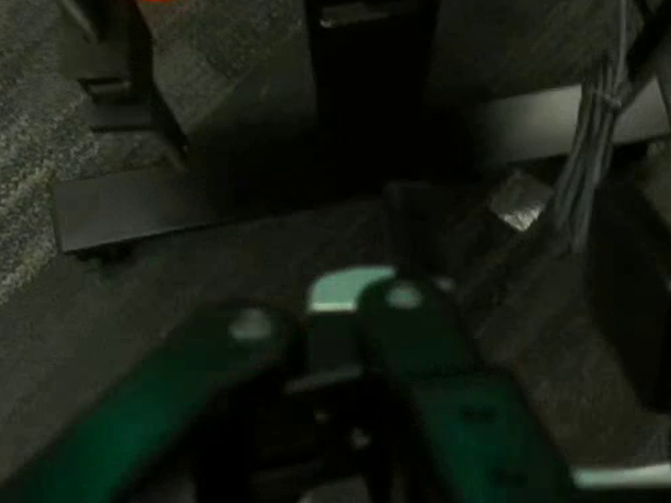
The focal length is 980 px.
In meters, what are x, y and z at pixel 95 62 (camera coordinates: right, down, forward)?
(-0.104, -0.083, 0.432)

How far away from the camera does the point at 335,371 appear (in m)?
0.12

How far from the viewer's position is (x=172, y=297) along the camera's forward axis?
51.06 inches

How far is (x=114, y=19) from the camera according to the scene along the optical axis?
41.9cm

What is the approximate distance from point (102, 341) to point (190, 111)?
1.053 ft

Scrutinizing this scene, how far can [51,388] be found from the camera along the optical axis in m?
1.29

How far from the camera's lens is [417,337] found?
0.368 feet

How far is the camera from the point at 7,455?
1275 millimetres

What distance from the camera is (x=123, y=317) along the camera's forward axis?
1.30 m

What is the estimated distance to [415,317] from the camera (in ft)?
0.38

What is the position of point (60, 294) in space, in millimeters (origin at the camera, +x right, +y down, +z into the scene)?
(-359, 56, 1309)
